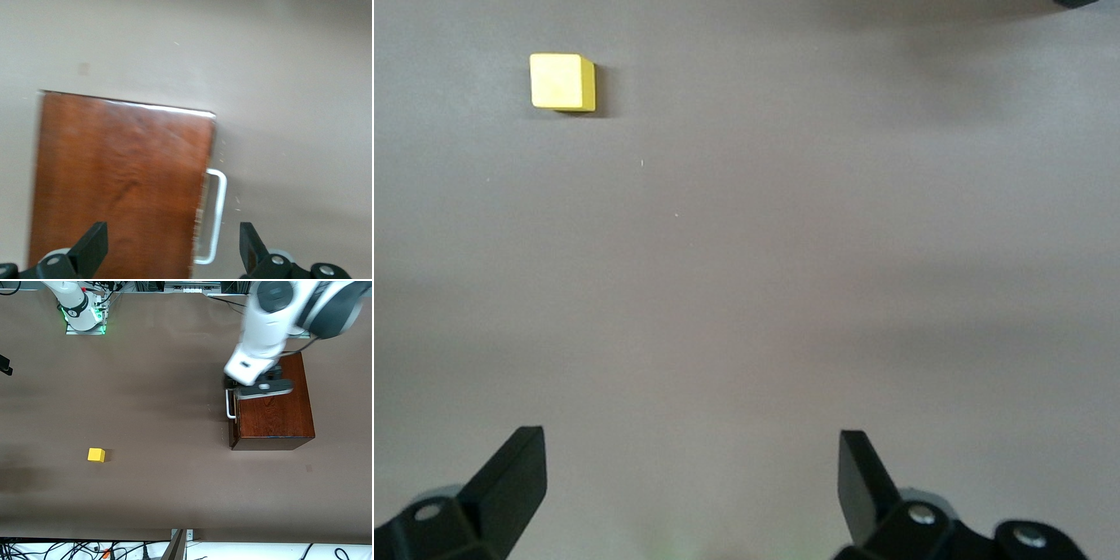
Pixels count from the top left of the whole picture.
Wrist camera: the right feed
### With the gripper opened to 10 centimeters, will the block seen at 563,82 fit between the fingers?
Yes

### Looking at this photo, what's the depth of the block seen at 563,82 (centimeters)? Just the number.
47.8

